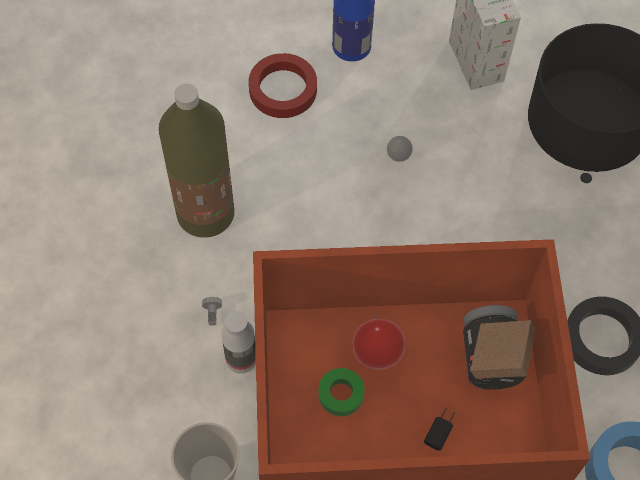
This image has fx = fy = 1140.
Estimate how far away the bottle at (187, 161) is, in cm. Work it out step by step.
Real size: about 8.5 cm
Endpoints: (165, 164), (227, 156)
Apparent size = sqrt((227 - 165)^2 + (164 - 156)^2) = 63 px
Depth = focal length * real size / apparent size = 1140 * 8.5 / 63 = 153.8 cm
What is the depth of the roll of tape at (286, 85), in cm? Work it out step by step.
Real size: about 10.6 cm
Endpoints: (249, 85), (316, 85)
Apparent size = 316 - 249 = 67 px
Depth = focal length * real size / apparent size = 1140 * 10.6 / 67 = 180.4 cm
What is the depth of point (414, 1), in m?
1.916
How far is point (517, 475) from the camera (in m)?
1.427
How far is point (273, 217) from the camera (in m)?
1.722
